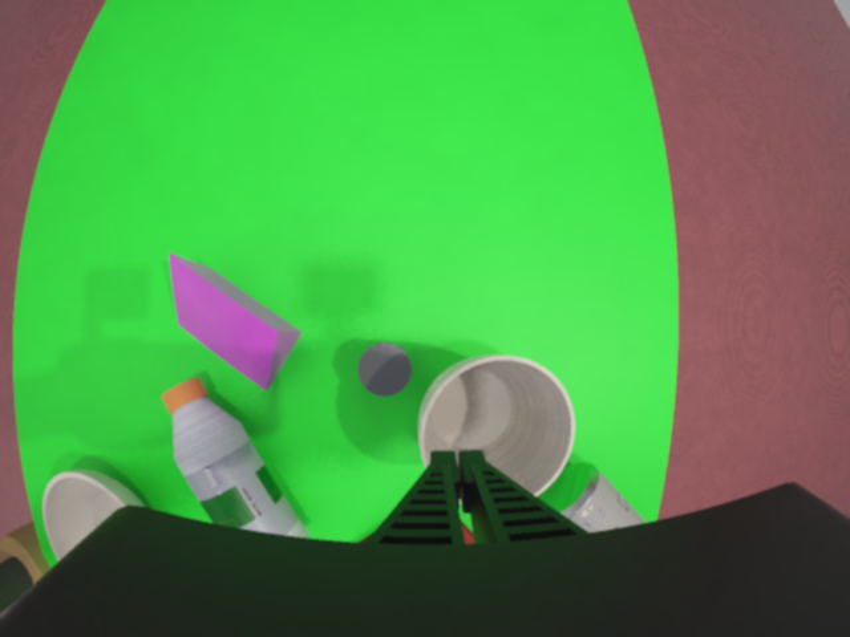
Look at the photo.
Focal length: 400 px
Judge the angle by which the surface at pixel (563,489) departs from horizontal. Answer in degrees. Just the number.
90
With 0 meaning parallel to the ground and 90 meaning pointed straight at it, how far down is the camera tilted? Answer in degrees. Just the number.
85
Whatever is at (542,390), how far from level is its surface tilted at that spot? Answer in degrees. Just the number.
85
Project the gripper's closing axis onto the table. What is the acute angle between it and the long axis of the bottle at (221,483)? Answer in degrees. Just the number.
61
